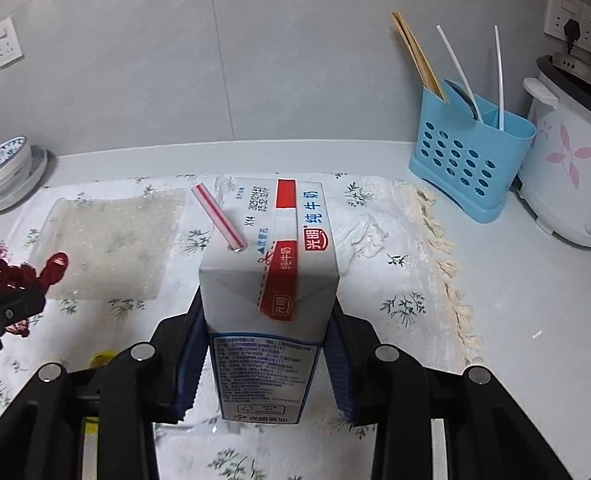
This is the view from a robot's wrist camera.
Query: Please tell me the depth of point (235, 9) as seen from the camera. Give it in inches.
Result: approx. 13.4 inches
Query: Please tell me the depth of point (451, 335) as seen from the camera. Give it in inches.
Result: approx. 10.6 inches
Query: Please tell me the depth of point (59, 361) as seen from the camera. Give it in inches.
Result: approx. 9.8 inches
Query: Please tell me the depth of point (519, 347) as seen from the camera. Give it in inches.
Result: approx. 10.2 inches
